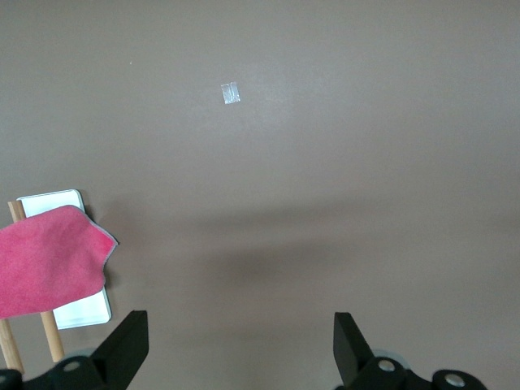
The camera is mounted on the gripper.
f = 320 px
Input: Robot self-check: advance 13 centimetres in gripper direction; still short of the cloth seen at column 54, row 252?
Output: Yes.
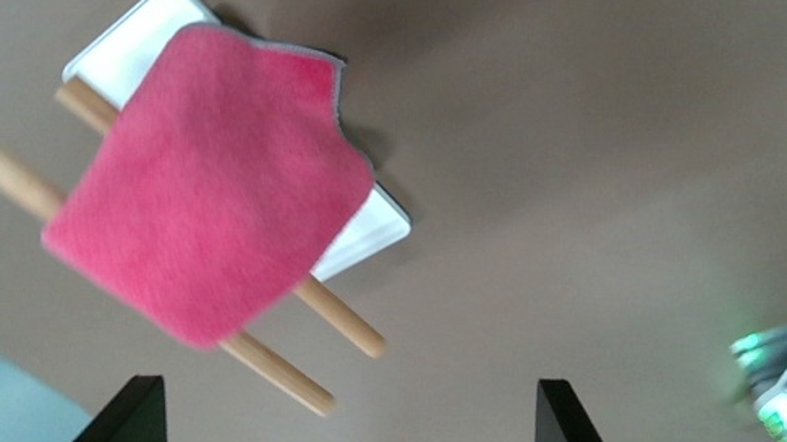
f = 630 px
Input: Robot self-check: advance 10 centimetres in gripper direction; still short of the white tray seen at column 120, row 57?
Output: Yes.
